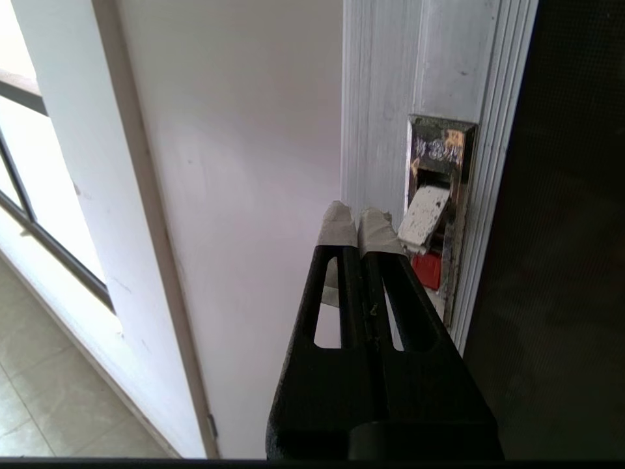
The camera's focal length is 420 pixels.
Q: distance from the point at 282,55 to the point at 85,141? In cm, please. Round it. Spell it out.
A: sixty-five centimetres
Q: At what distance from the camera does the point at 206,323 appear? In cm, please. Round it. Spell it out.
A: ninety-five centimetres
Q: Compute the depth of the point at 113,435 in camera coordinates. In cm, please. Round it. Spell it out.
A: one hundred sixty-nine centimetres
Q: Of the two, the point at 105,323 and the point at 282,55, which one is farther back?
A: the point at 105,323
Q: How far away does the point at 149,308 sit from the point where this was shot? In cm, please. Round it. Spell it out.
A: one hundred eight centimetres
